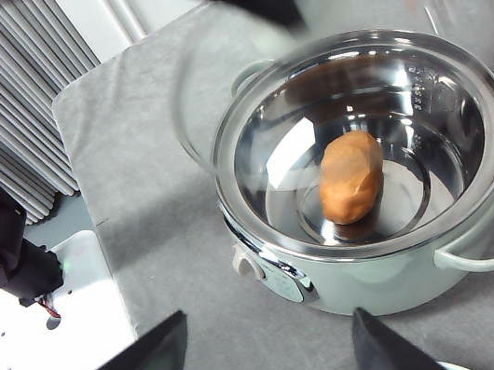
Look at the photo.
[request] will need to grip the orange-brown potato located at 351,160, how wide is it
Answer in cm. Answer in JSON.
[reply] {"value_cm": 5.6}
